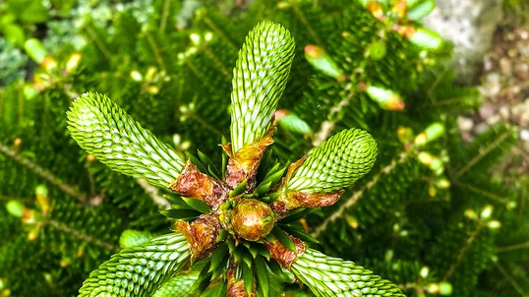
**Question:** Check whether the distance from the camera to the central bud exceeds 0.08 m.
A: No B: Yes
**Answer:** B: Yes

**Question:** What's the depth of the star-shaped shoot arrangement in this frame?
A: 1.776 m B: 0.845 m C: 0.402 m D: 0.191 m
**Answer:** D: 0.191 m

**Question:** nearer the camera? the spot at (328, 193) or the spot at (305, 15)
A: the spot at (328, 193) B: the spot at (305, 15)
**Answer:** A: the spot at (328, 193)

